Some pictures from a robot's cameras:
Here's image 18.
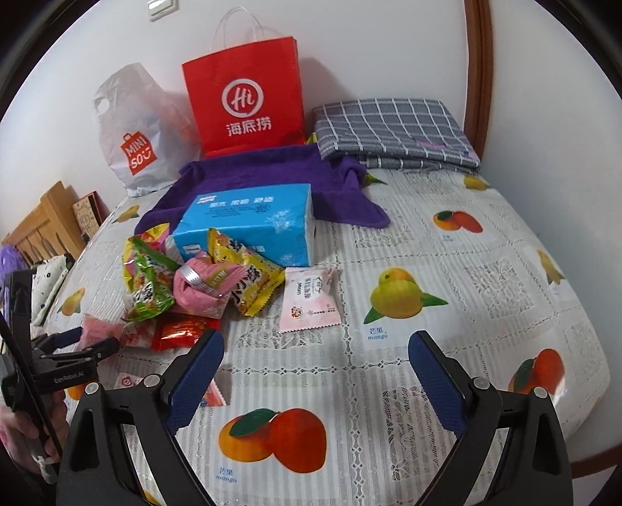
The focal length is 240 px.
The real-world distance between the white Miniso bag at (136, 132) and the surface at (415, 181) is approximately 583 mm.
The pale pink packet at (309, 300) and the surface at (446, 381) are 152 mm apart.
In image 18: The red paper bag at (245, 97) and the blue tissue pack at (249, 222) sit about 325 mm from each other.
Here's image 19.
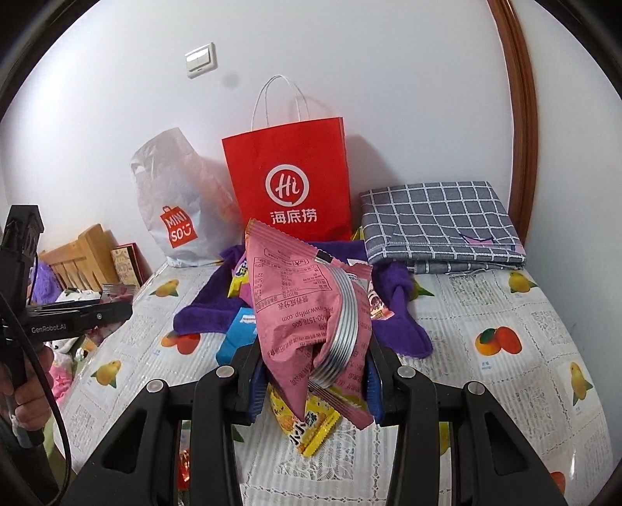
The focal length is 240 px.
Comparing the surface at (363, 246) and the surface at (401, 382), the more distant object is the surface at (363, 246).
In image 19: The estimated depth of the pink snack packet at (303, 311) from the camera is 87 mm.
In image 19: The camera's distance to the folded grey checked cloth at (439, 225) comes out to 431 mm.
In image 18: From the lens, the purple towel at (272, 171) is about 435 mm away.
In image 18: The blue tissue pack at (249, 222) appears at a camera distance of 230 mm.
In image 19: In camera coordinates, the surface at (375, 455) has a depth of 176 mm.
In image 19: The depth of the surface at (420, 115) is 431 mm.
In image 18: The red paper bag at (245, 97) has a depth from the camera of 371 mm.
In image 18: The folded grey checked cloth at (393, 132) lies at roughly 425 mm from the camera.
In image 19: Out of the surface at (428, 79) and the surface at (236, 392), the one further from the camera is the surface at (428, 79).
